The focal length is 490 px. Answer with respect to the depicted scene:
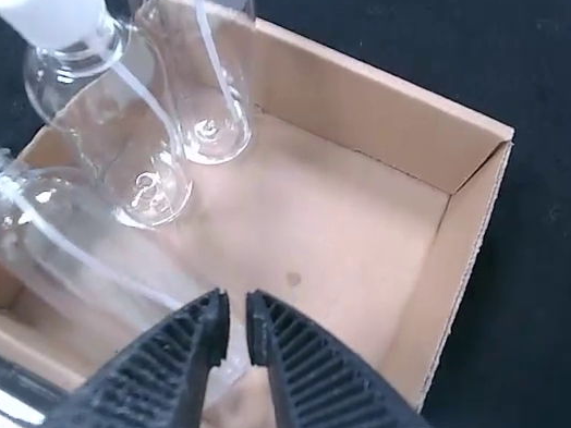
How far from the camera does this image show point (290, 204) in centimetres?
22.4

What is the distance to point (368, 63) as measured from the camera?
0.255 meters

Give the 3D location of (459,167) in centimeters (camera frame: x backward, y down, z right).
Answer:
(-21.3, -2.0, 7.3)

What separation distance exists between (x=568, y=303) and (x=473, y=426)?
0.068 metres

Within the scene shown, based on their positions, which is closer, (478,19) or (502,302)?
(502,302)

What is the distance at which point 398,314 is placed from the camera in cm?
21.1

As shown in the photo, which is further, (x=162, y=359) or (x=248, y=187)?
(x=248, y=187)

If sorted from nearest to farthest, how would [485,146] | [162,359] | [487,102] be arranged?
[162,359], [485,146], [487,102]

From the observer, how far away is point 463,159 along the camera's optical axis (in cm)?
20.8

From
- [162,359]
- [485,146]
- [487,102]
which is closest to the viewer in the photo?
[162,359]

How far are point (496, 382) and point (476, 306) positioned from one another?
0.103ft

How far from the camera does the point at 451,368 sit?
0.206 m

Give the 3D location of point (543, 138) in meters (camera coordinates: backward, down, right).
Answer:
(-0.245, -0.036, 0.124)

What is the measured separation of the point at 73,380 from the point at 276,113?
144mm

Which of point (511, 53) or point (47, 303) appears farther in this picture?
point (511, 53)

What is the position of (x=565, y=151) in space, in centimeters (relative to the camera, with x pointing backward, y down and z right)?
(-24.3, -3.0, 13.3)

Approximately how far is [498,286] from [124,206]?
16.8 centimetres

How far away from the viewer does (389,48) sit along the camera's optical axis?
26.0 cm

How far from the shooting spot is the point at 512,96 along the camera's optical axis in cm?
25.3

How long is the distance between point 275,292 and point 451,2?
18.4 cm

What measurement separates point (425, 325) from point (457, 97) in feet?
0.411

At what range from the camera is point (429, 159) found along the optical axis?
0.218 m

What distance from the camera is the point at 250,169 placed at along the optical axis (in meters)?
0.230
